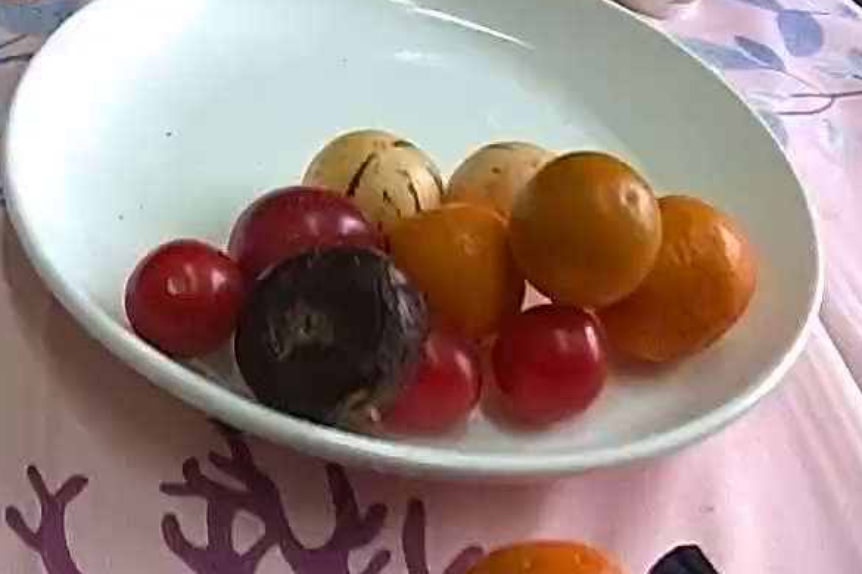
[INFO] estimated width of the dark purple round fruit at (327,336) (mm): 40
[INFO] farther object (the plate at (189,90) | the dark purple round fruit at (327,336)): plate
